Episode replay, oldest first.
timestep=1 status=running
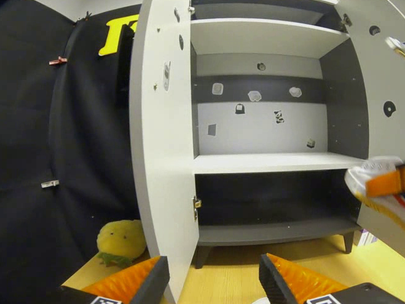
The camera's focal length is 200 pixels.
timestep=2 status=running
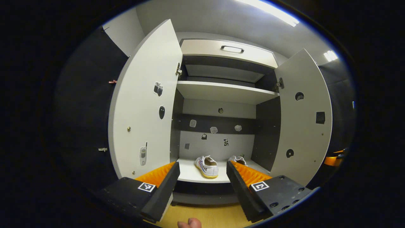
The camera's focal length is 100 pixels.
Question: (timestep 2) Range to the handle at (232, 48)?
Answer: around 397 millimeters

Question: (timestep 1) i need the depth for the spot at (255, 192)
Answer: around 679 millimeters

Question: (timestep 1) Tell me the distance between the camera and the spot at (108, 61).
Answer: around 824 millimeters

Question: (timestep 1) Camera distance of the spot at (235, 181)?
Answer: around 682 millimeters

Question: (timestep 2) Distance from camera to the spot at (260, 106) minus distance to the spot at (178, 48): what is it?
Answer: around 252 millimeters

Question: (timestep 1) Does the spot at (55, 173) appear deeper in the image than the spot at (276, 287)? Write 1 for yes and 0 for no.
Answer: 1

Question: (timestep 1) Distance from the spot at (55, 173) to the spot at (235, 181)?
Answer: around 828 millimeters

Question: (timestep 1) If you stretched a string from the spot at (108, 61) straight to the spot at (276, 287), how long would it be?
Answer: around 1100 millimeters

